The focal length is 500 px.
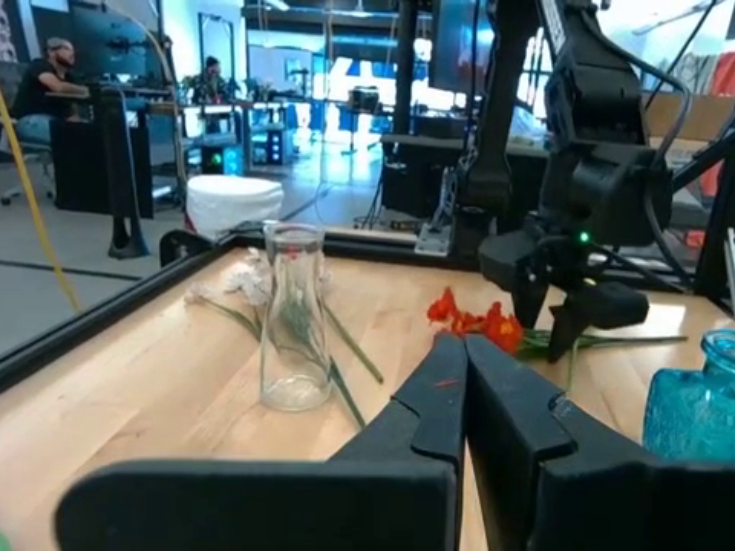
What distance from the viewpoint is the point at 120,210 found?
3.424 metres

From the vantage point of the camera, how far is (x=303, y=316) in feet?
1.315

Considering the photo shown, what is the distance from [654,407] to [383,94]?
4674 millimetres

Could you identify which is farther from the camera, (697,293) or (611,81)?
(697,293)

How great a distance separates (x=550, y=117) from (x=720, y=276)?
0.448 m

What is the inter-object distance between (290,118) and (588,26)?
473.0 centimetres

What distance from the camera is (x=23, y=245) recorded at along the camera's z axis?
3.388 metres

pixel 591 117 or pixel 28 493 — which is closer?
pixel 28 493

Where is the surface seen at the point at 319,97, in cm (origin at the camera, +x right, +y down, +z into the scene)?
(-45.4, -172.4, 487.1)

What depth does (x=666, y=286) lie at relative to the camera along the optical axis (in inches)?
27.57

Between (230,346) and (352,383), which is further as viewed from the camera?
(230,346)

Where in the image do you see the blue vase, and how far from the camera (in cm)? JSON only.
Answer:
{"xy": [728, 406], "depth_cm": 24.3}

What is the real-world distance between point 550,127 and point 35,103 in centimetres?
461.0

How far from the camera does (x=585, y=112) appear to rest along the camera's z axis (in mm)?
396

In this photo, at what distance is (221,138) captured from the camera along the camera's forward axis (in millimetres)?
4640

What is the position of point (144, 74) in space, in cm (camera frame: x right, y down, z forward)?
(-177.9, -162.0, 417.7)

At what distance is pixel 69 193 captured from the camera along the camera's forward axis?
407.5 cm

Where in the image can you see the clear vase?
(294, 337)

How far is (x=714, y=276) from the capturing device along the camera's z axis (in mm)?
672
